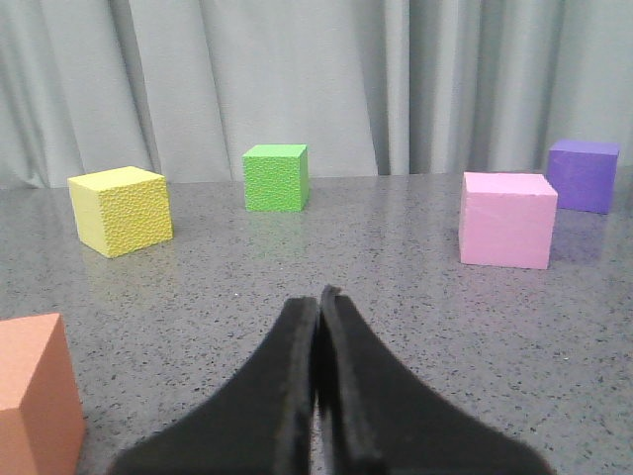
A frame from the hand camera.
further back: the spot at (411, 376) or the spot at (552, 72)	the spot at (552, 72)
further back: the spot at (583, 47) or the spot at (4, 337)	the spot at (583, 47)
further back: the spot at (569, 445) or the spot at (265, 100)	the spot at (265, 100)
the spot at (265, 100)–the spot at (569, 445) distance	0.51m
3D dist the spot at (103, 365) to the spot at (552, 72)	0.63m
